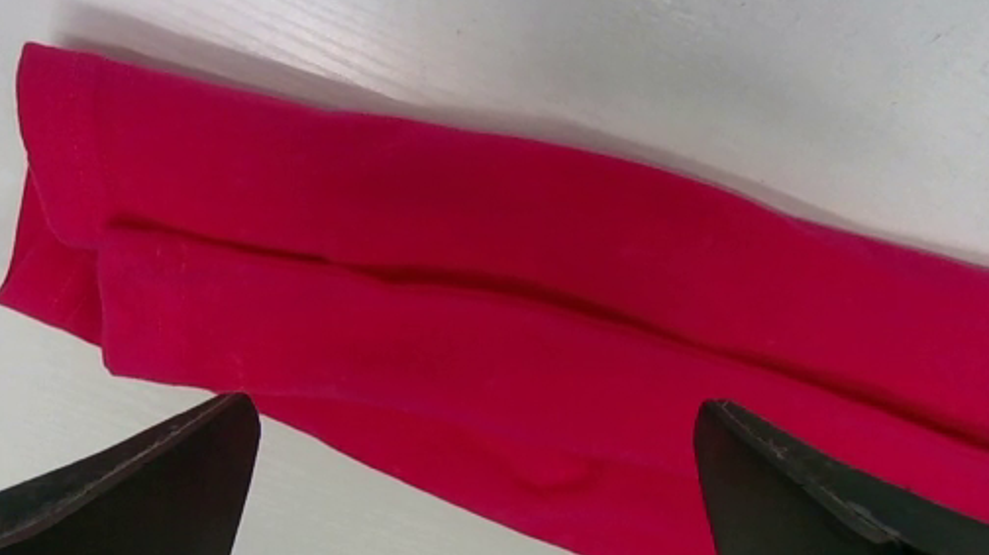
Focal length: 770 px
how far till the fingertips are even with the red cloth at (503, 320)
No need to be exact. Estimated 7 centimeters.
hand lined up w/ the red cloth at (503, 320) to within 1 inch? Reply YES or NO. NO.
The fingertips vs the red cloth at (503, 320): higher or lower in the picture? In the picture, the fingertips appear lower than the red cloth at (503, 320).
